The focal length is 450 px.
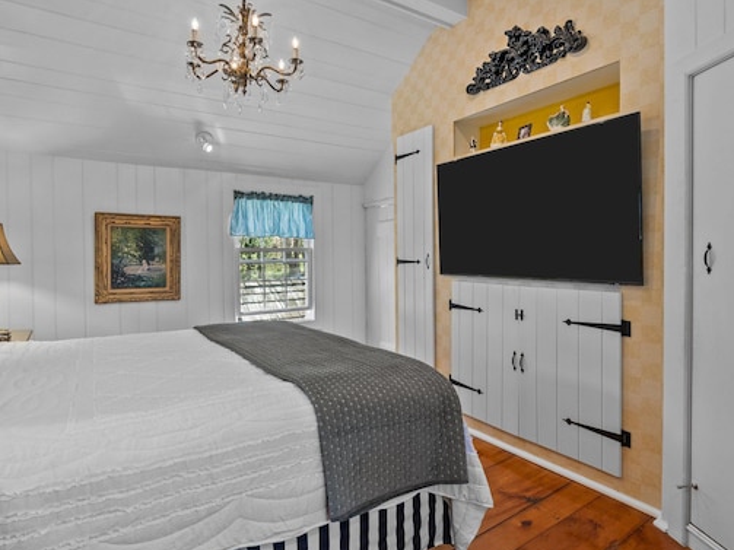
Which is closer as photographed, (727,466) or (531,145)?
(727,466)

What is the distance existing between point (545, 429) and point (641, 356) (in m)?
0.76

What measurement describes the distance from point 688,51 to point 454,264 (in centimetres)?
180

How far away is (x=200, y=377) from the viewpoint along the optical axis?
1.73 m

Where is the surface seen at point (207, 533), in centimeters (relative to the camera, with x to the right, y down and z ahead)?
(-44, 72, 126)

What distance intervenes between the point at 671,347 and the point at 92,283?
168 inches

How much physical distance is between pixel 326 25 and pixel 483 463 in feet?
10.7

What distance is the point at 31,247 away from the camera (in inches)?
148

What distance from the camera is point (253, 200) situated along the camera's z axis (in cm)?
472

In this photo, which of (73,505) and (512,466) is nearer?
(73,505)

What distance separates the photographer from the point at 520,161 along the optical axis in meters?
2.78

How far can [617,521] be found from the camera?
2111 millimetres

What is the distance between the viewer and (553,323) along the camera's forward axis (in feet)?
8.58

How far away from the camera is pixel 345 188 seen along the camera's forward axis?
532 cm

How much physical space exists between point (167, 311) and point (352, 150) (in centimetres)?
245

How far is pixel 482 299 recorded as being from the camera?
10.1 feet

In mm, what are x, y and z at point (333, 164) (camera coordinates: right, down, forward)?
(-361, -1201, 4901)

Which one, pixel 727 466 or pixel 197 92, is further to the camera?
pixel 197 92

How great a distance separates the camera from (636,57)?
7.23 ft

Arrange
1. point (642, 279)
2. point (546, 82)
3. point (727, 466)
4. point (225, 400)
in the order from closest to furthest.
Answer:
point (225, 400)
point (727, 466)
point (642, 279)
point (546, 82)

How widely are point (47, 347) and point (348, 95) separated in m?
2.99

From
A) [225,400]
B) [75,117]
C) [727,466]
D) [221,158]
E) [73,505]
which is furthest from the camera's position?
[221,158]

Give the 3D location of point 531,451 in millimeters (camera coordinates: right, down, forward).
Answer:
(1029, 1101, 2799)
